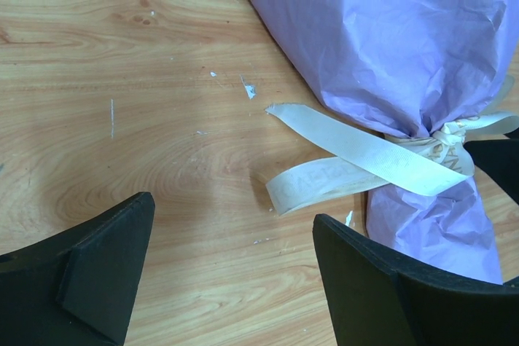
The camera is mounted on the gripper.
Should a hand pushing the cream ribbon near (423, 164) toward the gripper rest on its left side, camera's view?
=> No.
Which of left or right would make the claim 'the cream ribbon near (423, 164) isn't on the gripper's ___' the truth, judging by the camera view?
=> Left.
